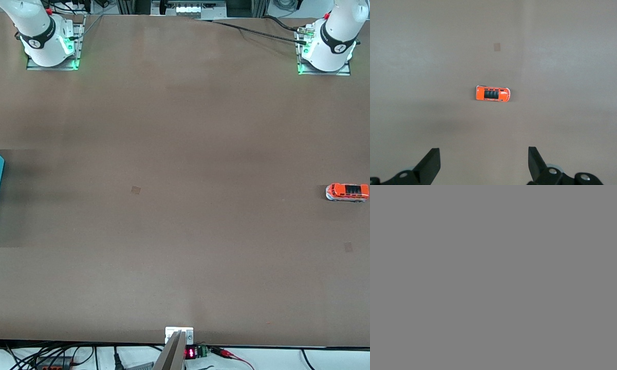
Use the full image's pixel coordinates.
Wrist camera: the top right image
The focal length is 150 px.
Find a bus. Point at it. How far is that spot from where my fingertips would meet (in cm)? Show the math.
Where the fingertips would meet: pixel (485, 150), depth ≈ 16.4 cm
Bus: pixel (493, 93), depth ≈ 51.1 cm
Ahead = object depth - fingertip depth = 51.1 - 16.4 = 34.7 cm
Right of the fingertips ≈ 0.4 cm
Down from the fingertips ≈ -6.3 cm
Straight-line distance = √(ahead² + right² + down²) = √(34.7² + 0.4² + (-6.3)²) = 35.3 cm
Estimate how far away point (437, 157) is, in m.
0.149
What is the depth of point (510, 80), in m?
0.560
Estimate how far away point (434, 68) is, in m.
0.551
